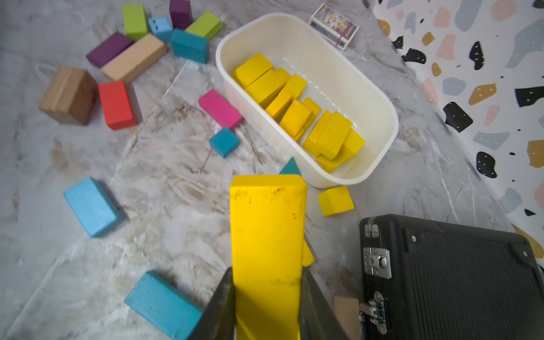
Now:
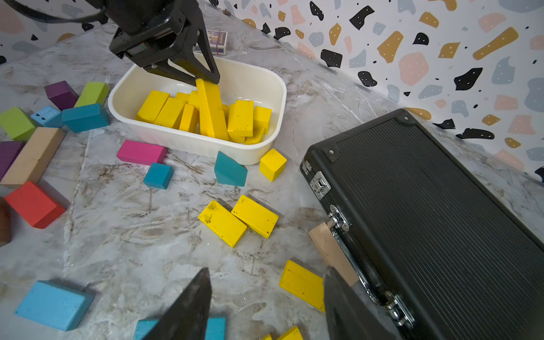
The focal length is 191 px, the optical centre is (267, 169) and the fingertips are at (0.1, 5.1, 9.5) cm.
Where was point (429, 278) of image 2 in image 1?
out of view
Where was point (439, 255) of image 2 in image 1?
out of view
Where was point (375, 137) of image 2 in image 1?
[472, 253]
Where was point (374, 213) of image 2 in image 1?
out of view
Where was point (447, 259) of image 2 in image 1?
out of view
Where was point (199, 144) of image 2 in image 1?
[276, 137]
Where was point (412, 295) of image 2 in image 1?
out of view
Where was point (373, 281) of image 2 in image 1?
out of view
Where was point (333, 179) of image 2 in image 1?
[398, 269]
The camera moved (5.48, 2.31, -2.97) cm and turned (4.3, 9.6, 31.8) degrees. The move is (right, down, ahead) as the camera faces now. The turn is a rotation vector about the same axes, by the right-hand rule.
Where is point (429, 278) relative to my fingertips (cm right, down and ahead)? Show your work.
Same point in image 1: out of view, so can't triangulate
Estimated depth: about 20.1 cm
Right of the camera: about 17.0 cm
Down from the camera: about 10.8 cm
From the fingertips = (right, down, depth) - fingertips = (17.0, 10.8, 20.1) - (0.1, 5.1, 9.5) = (16.9, 5.7, 10.6) cm
Would the fingertips close on that exact spot? no
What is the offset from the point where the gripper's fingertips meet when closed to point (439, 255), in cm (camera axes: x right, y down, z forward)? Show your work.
Same point in image 1: out of view, so can't triangulate
Estimated depth: about 21.4 cm
Right of the camera: about 19.3 cm
Down from the camera: about 9.1 cm
From the fingertips = (right, down, depth) - fingertips = (19.3, 9.1, 21.4) - (0.1, 5.1, 9.5) = (19.2, 4.0, 11.9) cm
Would the fingertips close on that exact spot? no
